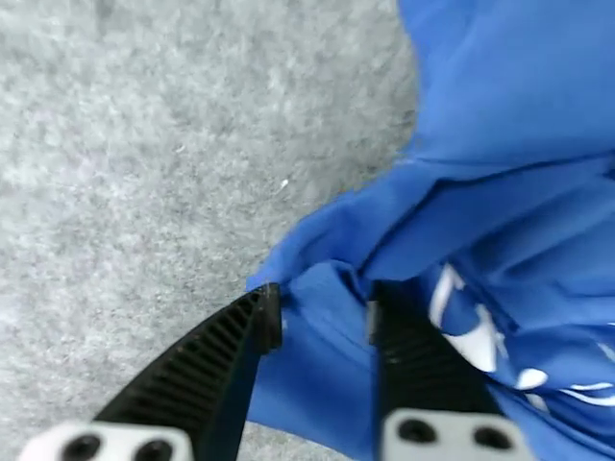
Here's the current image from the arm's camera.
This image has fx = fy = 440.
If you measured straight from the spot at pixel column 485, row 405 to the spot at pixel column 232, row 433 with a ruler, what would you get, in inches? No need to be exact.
2
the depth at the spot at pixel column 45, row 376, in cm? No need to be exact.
17
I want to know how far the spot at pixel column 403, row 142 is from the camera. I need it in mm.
139
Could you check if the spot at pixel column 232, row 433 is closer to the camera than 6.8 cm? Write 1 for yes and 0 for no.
0
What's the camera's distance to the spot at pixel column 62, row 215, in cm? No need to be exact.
15
